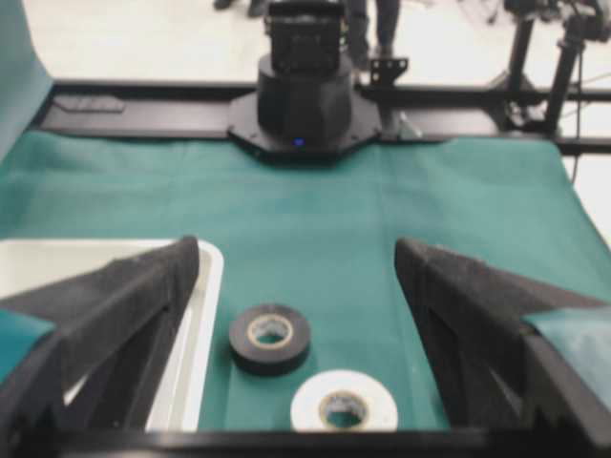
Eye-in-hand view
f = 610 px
Point to a white roll.
x=344, y=404
Locate a black roll with one point.
x=269, y=336
Please tell me the depth of pixel x=488, y=204 as seen from the camera. Tell me briefly.
Roughly 69.4 cm.
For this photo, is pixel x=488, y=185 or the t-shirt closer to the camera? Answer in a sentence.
I can't spot any t-shirt.
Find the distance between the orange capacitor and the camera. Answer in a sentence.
I'd need a view that shows the orange capacitor, and this one doesn't.
